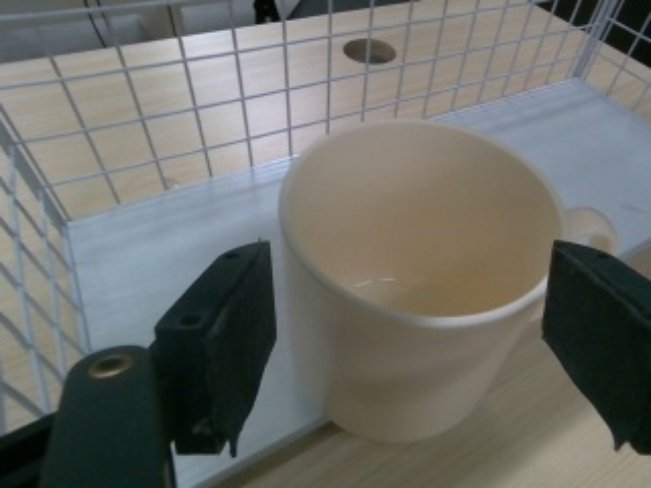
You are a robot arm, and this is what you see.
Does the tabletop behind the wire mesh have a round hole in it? Yes, it does.
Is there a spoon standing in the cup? No, there isn't.
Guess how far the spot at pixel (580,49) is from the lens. 13.8 inches.
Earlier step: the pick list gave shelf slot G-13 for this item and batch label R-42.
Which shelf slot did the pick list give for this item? Slot G-13
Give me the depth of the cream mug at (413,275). 8.1 inches.
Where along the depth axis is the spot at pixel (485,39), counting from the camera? 16.9 inches.
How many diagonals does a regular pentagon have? A regular pentagon has five diagonals.
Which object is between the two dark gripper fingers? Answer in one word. Mug
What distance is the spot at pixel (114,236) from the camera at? 9.2 inches.
